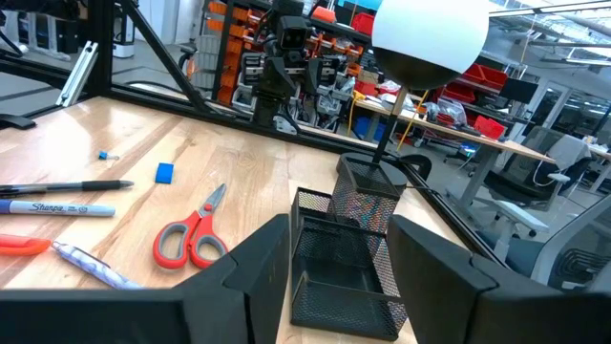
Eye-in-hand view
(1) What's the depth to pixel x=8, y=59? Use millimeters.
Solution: roughly 649 millimeters
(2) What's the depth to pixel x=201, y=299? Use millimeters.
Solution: roughly 40 millimeters
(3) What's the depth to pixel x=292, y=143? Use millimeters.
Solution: roughly 741 millimeters
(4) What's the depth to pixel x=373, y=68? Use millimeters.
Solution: roughly 2784 millimeters
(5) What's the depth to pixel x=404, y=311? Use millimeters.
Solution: roughly 293 millimeters
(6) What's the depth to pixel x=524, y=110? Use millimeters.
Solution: roughly 4454 millimeters
